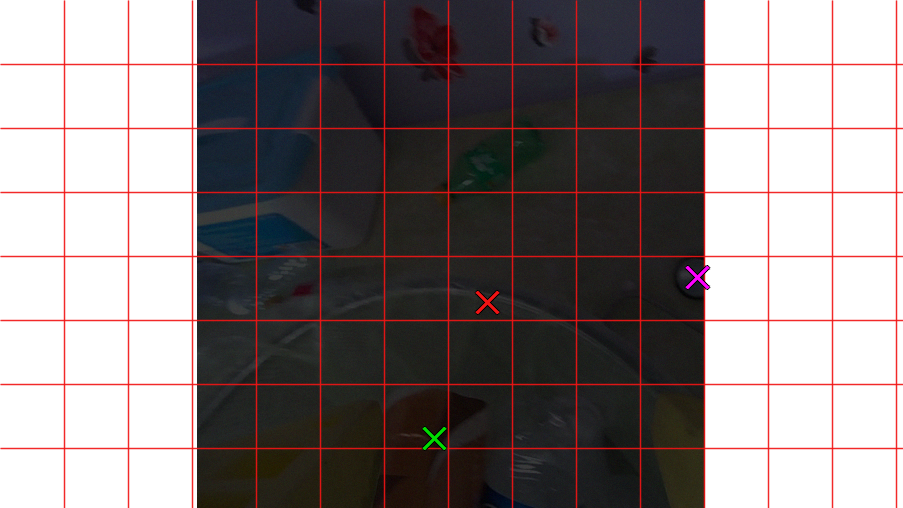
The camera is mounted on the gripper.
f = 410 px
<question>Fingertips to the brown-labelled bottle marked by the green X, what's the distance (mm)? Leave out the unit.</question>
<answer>126</answer>
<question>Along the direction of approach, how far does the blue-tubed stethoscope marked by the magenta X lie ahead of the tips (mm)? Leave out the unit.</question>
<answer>295</answer>
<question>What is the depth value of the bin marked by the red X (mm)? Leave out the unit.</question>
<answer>175</answer>
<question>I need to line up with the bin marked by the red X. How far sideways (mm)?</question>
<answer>left by 11</answer>
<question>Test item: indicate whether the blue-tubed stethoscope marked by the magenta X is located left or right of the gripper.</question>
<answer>right</answer>
